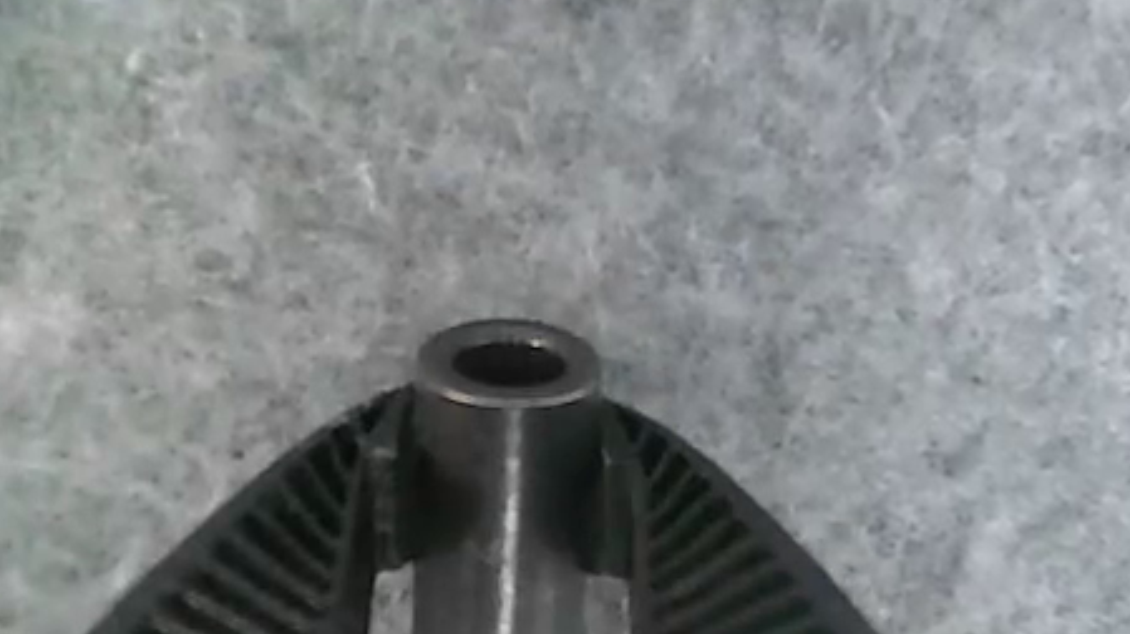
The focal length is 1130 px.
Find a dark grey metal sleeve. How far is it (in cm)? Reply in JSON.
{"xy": [504, 391], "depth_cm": 11.0}
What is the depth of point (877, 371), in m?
0.134
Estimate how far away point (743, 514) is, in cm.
10.5
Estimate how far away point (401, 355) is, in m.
0.129
